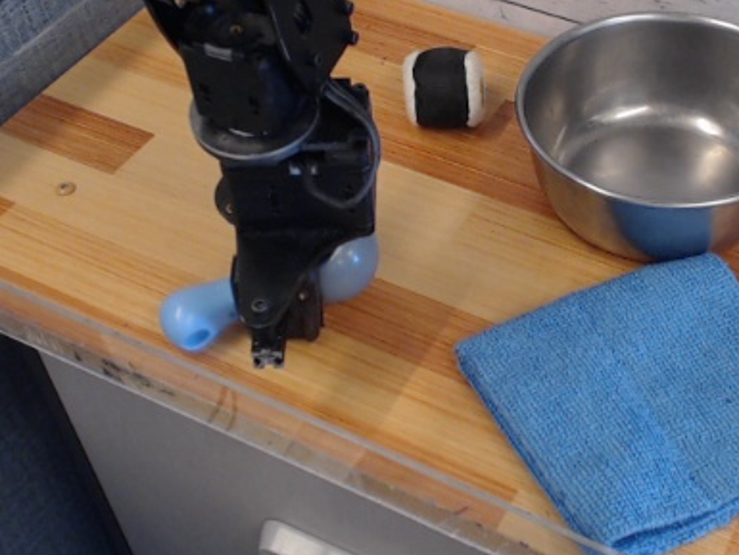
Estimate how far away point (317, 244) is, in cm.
38.7
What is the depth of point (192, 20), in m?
0.337
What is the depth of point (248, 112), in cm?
34.8
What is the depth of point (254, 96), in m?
0.341
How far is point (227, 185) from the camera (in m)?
0.372
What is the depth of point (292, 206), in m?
0.381
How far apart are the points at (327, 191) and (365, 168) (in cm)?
1.6
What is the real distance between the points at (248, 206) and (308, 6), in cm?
8.0
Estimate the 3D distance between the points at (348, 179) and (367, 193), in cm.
1.0
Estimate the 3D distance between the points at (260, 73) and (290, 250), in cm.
7.4
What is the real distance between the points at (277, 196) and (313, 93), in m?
0.044
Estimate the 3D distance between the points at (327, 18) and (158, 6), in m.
0.047
